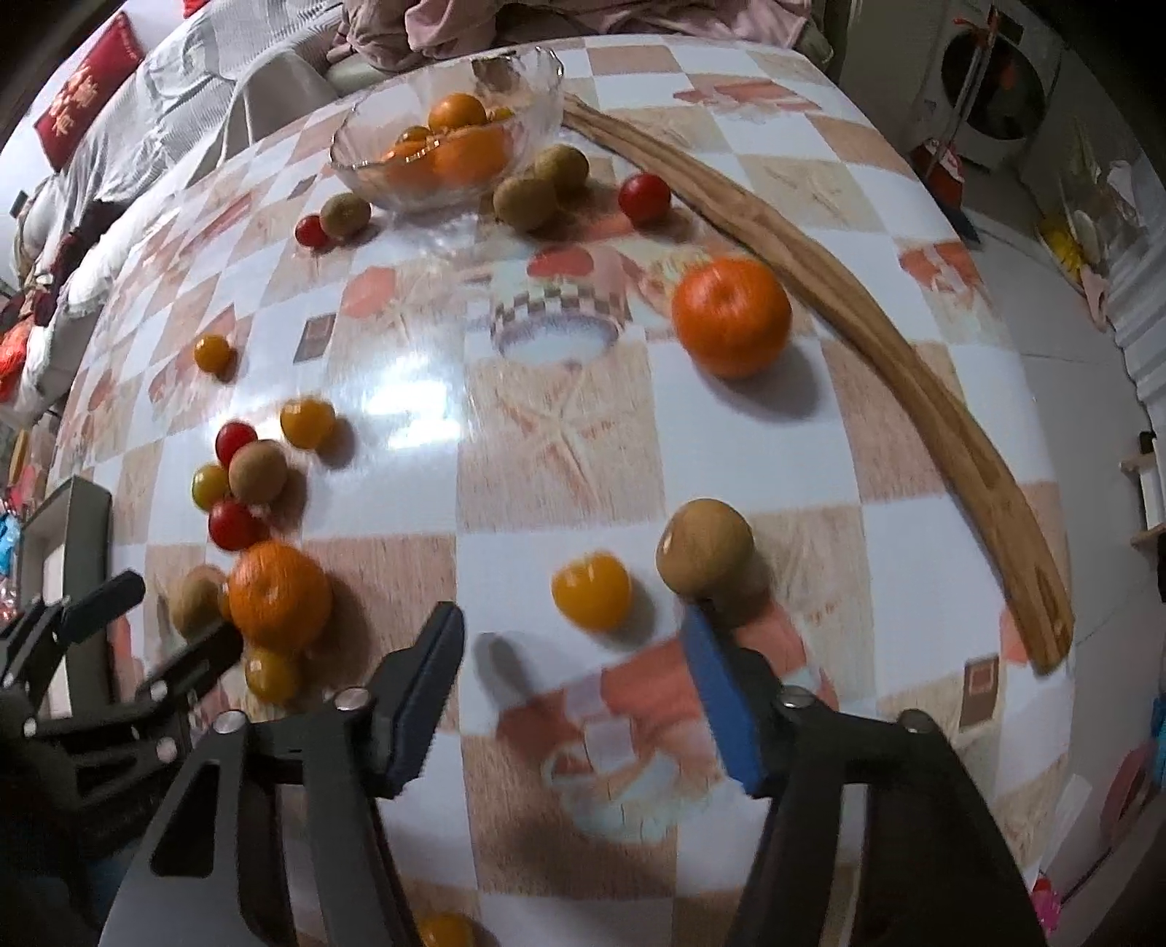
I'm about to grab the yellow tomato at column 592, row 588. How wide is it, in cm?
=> 2.1 centimetres
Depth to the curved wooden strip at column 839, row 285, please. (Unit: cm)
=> 13.4 centimetres
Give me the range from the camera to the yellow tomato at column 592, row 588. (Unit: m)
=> 0.115 metres
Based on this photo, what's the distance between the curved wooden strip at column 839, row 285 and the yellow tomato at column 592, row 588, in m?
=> 0.143 metres
